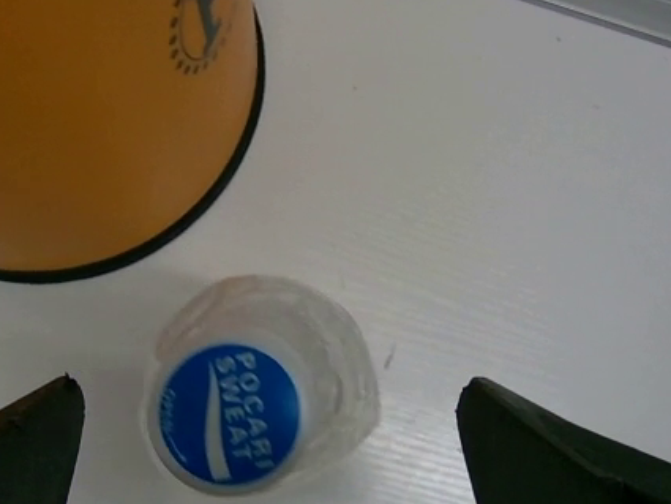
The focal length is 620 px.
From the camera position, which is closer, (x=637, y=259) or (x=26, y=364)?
(x=26, y=364)

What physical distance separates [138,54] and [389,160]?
18.2 centimetres

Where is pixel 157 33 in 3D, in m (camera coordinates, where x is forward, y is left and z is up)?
(0.178, 0.051, 0.062)

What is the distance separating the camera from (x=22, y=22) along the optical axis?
0.136 metres

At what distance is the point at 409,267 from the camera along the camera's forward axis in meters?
0.325

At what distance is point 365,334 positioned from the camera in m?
0.315

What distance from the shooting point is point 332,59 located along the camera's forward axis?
0.348 metres

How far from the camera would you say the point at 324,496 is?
294 millimetres

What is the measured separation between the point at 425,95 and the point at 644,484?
0.942 ft

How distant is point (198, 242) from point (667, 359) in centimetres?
24.7

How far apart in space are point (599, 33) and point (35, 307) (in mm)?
337

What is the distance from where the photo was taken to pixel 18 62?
14.5 cm

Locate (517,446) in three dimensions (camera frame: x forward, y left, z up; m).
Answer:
(0.116, -0.034, -0.036)

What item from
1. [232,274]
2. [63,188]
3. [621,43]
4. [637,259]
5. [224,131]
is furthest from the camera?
[621,43]

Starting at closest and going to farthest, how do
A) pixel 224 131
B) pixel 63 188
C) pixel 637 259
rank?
pixel 63 188 → pixel 224 131 → pixel 637 259

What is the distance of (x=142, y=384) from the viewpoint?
11.75 inches

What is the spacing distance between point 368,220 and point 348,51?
0.096 metres

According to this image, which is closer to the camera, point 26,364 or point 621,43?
point 26,364

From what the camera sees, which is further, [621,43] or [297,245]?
[621,43]

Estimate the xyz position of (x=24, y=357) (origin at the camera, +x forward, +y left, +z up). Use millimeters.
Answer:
(296, 156, -53)

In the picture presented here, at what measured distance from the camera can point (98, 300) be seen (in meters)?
0.306

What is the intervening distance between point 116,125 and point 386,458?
200 millimetres

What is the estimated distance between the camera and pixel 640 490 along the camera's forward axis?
8.2 centimetres
